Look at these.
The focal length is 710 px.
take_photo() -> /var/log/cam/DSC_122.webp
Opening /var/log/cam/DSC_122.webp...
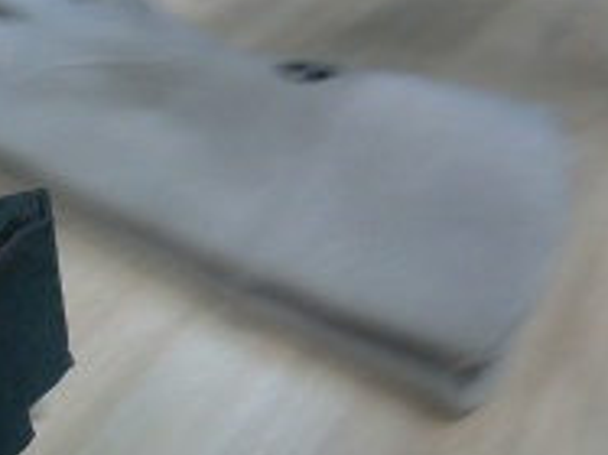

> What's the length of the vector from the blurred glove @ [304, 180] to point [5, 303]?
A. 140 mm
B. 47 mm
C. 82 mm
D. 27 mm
A
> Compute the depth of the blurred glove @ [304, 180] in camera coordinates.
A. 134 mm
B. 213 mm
B
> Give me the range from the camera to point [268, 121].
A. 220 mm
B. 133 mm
A
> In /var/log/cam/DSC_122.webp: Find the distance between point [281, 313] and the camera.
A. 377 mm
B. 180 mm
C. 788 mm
B
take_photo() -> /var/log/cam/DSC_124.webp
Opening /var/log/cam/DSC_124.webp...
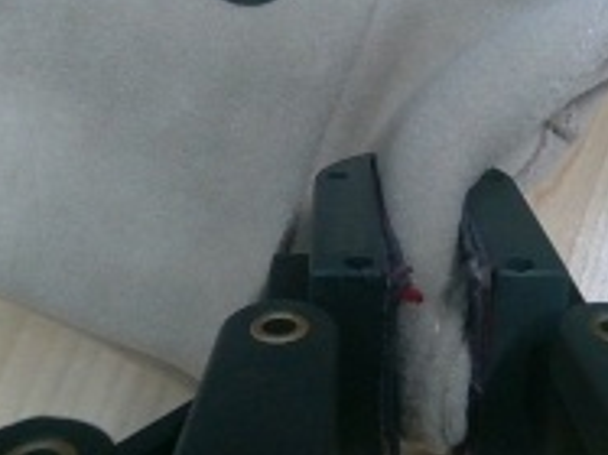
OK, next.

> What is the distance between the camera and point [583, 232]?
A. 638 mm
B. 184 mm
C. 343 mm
B
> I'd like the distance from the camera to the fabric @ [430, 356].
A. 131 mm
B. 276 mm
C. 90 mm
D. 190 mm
C
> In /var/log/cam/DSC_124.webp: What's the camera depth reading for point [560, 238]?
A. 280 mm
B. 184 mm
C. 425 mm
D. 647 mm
B
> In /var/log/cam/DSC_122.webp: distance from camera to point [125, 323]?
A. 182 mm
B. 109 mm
A
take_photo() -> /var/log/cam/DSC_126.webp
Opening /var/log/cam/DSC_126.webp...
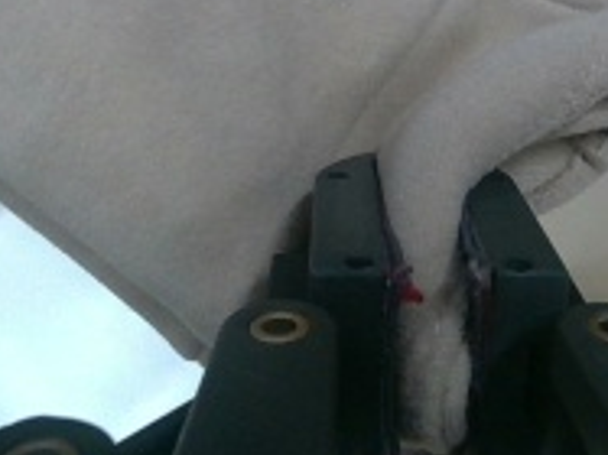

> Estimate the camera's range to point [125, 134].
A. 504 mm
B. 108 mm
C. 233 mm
B
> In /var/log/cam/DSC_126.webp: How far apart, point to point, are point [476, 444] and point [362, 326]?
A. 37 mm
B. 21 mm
B
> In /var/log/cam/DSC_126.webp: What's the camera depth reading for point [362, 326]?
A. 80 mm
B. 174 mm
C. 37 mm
A
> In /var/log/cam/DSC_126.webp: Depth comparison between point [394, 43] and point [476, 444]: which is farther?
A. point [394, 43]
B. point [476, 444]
A
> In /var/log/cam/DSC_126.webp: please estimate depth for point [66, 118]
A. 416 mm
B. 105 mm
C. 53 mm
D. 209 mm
B
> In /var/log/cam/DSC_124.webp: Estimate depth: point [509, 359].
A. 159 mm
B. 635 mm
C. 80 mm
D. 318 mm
C
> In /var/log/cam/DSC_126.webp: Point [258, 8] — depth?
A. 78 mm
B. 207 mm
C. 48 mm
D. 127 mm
D
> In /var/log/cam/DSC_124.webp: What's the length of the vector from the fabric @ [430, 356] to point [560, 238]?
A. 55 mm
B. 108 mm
B
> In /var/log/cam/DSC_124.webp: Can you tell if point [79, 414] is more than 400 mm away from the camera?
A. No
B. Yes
A
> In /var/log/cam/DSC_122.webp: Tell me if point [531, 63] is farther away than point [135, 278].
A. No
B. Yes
B
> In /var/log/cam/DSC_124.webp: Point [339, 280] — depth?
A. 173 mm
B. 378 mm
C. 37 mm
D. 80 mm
D
